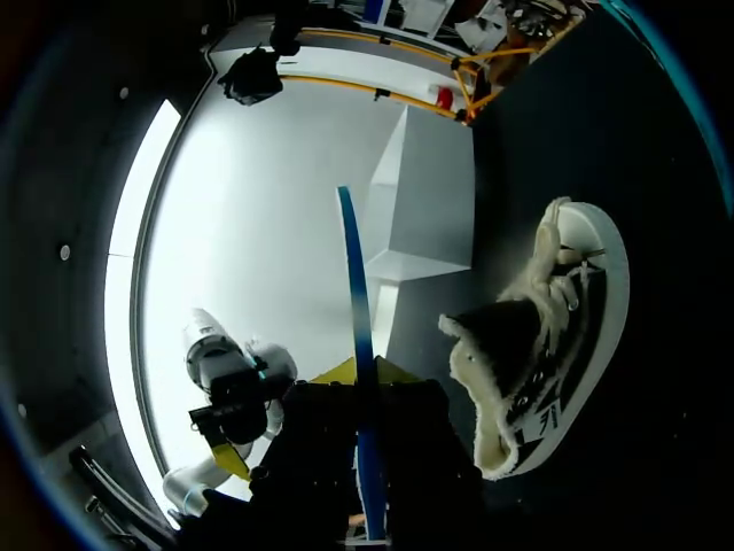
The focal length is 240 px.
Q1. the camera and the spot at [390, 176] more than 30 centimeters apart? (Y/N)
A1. Y.

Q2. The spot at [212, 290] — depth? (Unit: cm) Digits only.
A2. 142.4

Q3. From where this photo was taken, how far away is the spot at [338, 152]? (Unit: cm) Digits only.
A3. 158.8

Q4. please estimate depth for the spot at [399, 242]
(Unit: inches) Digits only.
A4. 13.4

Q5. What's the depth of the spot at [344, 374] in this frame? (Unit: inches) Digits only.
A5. 3.7

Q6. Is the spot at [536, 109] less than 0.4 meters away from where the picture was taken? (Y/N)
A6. Y.

